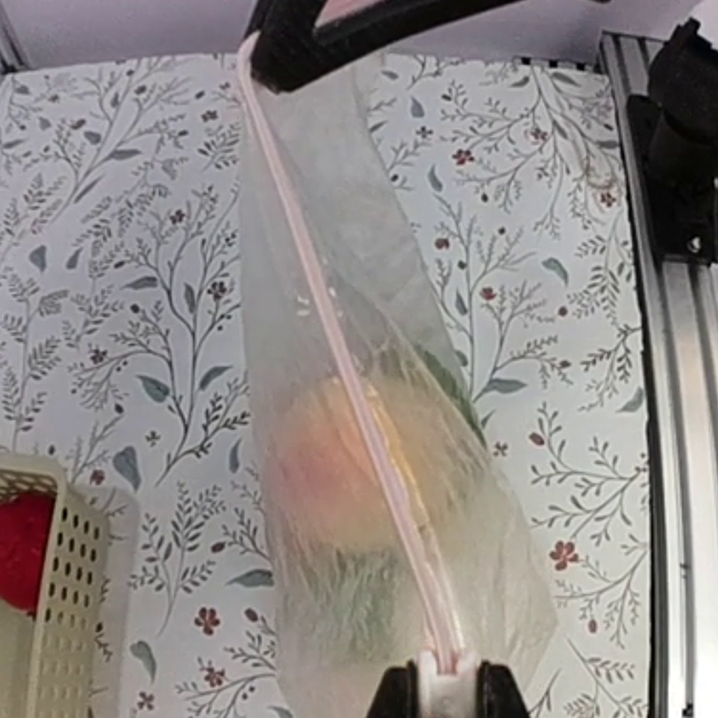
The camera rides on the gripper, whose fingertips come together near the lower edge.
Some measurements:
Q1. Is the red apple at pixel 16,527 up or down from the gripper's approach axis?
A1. down

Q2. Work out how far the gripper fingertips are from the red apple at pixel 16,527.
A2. 13.2 in

